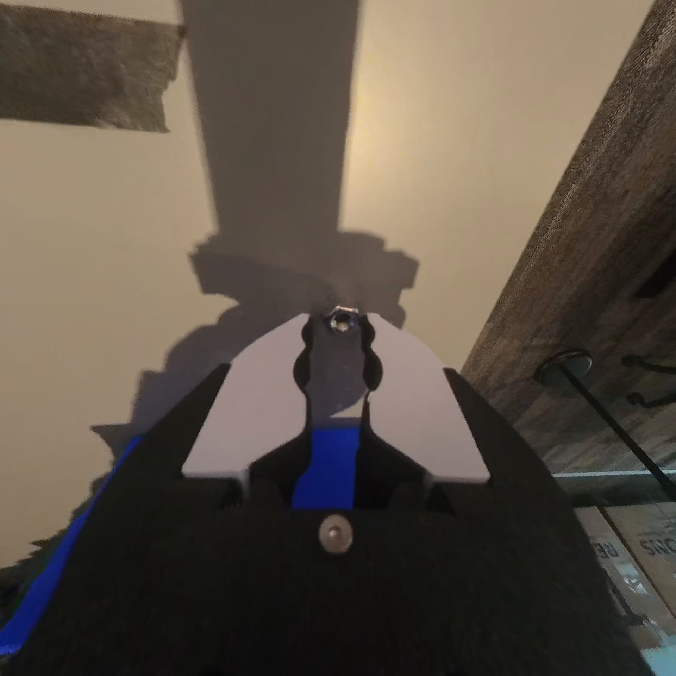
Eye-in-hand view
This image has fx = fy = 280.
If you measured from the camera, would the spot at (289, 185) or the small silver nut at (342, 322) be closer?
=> The spot at (289, 185) is closer to the camera.
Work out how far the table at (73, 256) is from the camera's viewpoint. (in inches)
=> Somewhere near 4.5 inches.
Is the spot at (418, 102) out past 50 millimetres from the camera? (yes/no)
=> Yes
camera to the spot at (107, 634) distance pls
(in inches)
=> The spot at (107, 634) sits about 1.5 inches away.
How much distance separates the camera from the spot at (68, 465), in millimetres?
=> Somewhere near 216 millimetres.
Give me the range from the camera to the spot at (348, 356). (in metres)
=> Roughly 0.166 metres from the viewpoint.
